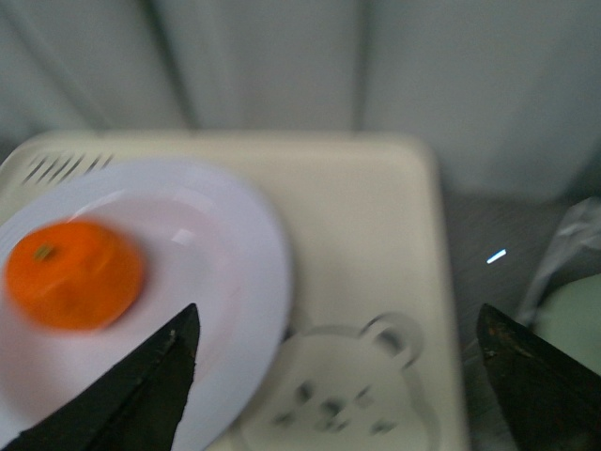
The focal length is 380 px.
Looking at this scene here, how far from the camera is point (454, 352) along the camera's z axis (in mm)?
225

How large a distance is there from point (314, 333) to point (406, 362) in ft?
0.190

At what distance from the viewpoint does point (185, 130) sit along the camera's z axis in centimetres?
33.4

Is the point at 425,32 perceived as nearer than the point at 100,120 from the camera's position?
Yes

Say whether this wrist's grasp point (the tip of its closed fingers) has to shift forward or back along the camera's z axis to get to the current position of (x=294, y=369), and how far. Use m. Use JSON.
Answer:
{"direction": "forward", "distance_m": 0.126}

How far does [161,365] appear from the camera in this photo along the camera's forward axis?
0.246ft

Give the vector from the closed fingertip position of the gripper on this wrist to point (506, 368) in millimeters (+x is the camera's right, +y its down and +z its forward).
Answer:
(41, 11, -12)

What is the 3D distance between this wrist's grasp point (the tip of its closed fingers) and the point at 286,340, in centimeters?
14.4

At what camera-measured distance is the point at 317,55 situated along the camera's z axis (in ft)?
0.807

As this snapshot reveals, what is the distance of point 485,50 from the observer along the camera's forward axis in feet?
0.720

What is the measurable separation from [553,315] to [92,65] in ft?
1.142

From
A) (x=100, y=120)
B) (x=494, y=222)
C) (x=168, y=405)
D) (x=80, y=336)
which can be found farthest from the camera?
(x=100, y=120)

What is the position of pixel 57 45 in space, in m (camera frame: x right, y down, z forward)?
(-0.166, -0.126, 0.252)

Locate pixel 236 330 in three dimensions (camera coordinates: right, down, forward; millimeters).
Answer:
(-41, 63, 236)

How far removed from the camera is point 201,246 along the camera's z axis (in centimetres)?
27.6

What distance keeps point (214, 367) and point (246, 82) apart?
0.641 feet

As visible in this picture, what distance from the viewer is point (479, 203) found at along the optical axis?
0.948 ft

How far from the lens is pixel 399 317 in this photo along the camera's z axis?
9.34 inches

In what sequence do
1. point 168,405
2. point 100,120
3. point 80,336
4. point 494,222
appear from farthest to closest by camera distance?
1. point 100,120
2. point 494,222
3. point 80,336
4. point 168,405

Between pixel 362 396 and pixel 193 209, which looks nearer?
pixel 362 396

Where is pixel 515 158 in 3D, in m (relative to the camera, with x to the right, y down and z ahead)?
(0.158, -0.053, 0.274)

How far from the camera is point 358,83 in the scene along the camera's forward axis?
26.9 cm

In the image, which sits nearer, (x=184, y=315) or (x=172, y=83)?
(x=184, y=315)

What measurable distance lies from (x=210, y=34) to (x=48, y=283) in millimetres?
176

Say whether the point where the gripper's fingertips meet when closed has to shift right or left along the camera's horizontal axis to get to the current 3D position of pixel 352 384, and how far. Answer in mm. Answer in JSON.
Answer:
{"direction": "right", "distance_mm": 22}

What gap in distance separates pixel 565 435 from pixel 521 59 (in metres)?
0.214
